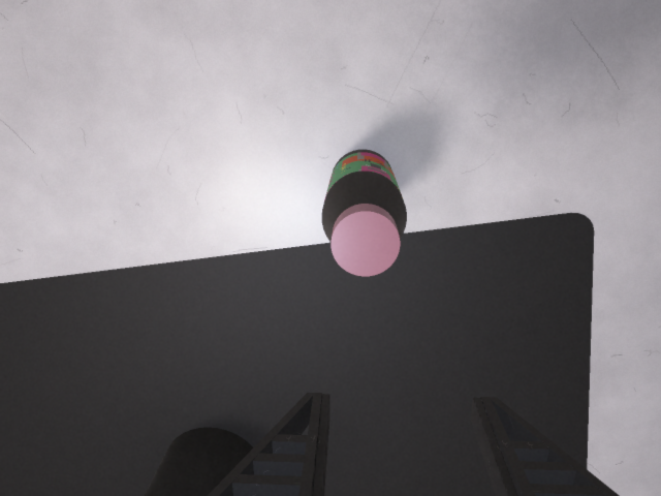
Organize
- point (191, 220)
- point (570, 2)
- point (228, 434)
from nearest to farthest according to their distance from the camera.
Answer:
point (570, 2) → point (191, 220) → point (228, 434)

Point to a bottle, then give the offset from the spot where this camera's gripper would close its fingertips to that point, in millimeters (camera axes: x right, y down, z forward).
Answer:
(364,214), offset (0, -47, 106)

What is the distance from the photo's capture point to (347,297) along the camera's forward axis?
36.9cm

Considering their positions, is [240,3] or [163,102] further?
[163,102]

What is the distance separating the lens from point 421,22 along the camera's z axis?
30.4cm

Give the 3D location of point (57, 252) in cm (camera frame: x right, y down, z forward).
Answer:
(-20.8, 0.4, 37.0)

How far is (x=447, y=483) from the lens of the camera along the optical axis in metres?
0.42

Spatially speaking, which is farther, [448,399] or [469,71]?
[448,399]

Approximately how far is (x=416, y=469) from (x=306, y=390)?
0.12 m

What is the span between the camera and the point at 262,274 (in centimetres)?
36.6

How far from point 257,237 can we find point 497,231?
0.17 metres

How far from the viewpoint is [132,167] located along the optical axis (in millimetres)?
345

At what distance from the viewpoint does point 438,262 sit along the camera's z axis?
356 millimetres

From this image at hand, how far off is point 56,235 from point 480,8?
33.6 cm

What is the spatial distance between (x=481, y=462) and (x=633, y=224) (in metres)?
0.23

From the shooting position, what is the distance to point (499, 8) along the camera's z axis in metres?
0.30

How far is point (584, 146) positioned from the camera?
324 millimetres

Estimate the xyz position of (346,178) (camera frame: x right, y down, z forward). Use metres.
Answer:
(0.008, -0.036, 0.248)
